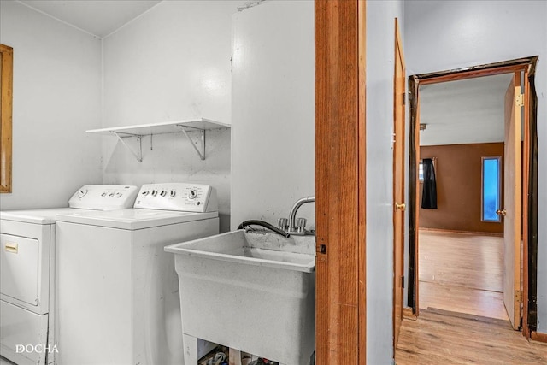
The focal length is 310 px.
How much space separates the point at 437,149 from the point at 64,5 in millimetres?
7883

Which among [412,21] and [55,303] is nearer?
[55,303]

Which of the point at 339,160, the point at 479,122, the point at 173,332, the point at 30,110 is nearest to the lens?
the point at 339,160

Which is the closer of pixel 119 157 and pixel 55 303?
pixel 55 303

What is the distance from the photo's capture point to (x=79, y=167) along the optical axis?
269 centimetres

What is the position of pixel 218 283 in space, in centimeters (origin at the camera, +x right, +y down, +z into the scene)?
(-21, 39, 122)

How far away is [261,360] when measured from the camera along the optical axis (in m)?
1.35

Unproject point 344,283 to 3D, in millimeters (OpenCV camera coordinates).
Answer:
(158, 223, 694)

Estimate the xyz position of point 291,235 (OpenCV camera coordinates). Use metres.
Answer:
(0.09, 0.27, 1.62)

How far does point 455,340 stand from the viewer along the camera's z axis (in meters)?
2.21

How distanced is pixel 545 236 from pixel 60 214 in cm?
312

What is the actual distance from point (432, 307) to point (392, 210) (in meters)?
1.71

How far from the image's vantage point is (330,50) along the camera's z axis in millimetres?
694

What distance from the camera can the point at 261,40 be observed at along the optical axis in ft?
6.08

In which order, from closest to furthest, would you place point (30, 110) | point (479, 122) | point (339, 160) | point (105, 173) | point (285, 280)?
1. point (339, 160)
2. point (285, 280)
3. point (30, 110)
4. point (105, 173)
5. point (479, 122)

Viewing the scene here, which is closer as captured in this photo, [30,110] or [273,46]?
[273,46]

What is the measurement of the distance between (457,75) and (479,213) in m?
6.07

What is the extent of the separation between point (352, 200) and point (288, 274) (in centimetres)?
49

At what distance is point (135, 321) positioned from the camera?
4.92ft

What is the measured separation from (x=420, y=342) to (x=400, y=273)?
484 mm

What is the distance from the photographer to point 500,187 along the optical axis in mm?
6648

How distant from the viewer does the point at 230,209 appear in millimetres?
2109

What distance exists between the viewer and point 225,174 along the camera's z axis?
219cm
